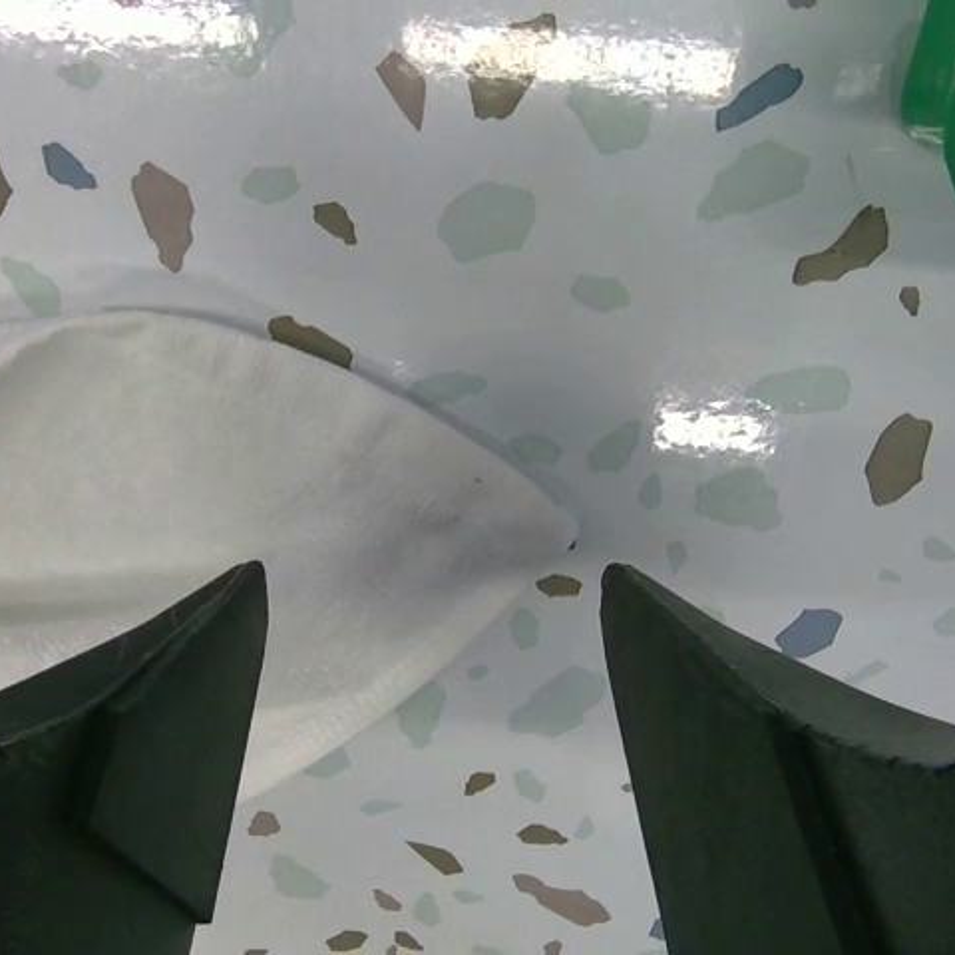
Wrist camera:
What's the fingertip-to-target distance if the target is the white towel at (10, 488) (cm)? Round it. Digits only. 11
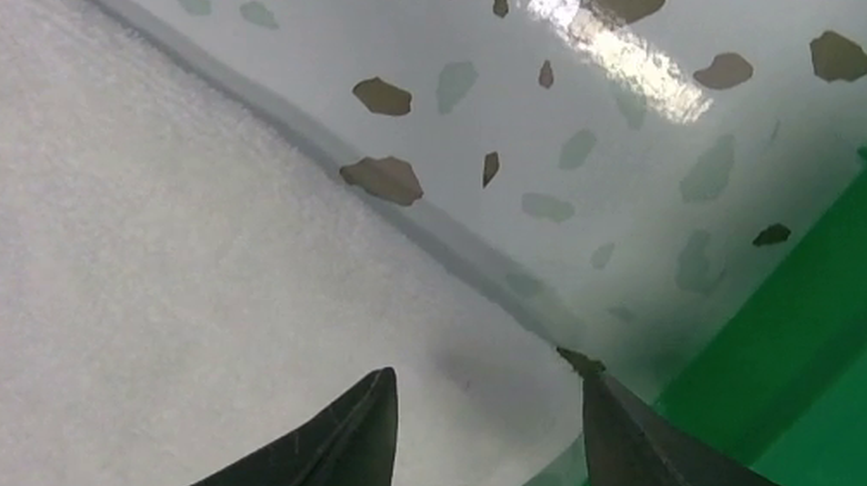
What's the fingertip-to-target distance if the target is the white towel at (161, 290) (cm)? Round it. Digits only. 10
